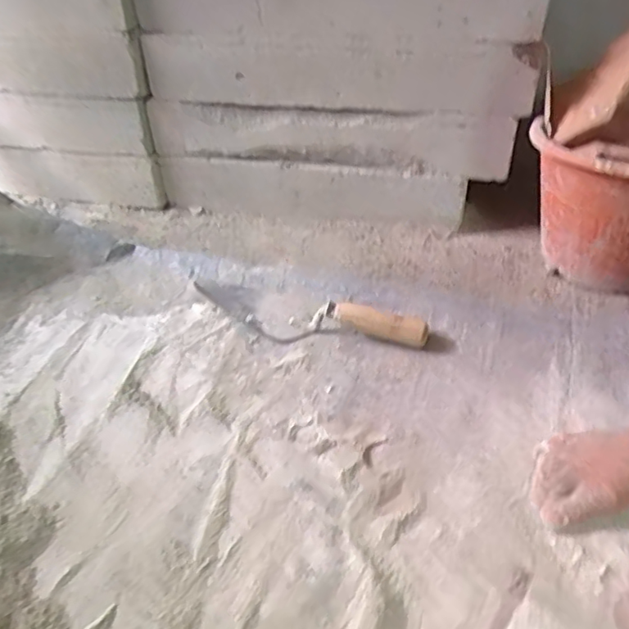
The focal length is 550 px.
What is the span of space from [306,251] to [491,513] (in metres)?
0.522

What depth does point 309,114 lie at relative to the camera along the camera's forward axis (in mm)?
876

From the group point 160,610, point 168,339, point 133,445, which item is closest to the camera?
point 160,610

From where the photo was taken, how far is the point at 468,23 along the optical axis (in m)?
0.747

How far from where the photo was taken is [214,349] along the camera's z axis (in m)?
0.707

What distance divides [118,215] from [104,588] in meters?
0.695

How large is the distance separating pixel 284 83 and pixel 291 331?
401 mm

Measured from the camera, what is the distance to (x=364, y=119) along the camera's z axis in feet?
2.812

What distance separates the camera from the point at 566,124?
2.444 ft

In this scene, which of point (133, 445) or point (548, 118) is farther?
point (548, 118)

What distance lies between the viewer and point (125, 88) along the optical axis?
95.0cm

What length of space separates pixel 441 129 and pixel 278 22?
0.287 m

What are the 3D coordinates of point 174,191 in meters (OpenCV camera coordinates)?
(-0.252, -0.221, 0.995)

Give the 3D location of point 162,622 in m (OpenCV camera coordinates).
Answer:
(-0.124, 0.251, 0.453)

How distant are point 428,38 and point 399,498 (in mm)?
612

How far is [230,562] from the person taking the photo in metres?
0.494

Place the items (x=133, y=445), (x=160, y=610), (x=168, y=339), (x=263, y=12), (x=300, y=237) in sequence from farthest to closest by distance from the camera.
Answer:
1. (x=300, y=237)
2. (x=263, y=12)
3. (x=168, y=339)
4. (x=133, y=445)
5. (x=160, y=610)

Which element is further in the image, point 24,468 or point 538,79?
point 538,79

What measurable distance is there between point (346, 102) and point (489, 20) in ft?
0.746

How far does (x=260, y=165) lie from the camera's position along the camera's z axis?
37.70 inches

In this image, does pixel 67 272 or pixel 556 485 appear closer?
pixel 556 485

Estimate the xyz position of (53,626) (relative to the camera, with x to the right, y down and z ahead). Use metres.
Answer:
(-0.211, 0.253, 0.449)

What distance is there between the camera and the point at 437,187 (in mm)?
893
